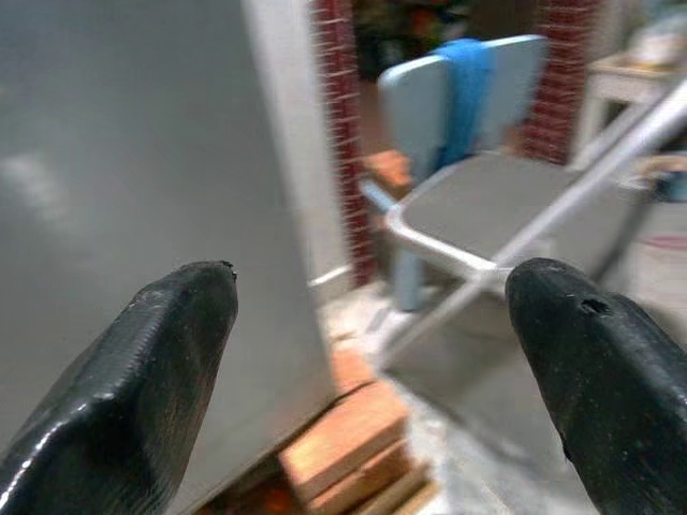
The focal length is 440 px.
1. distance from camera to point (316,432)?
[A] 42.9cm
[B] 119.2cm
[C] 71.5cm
[C]
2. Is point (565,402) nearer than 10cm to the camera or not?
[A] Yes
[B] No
[A]
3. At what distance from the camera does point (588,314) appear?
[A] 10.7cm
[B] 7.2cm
[B]
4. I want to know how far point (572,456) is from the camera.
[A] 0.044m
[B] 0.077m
[B]
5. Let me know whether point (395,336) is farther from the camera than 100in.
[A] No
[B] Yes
[A]
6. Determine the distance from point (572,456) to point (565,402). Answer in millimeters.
9mm
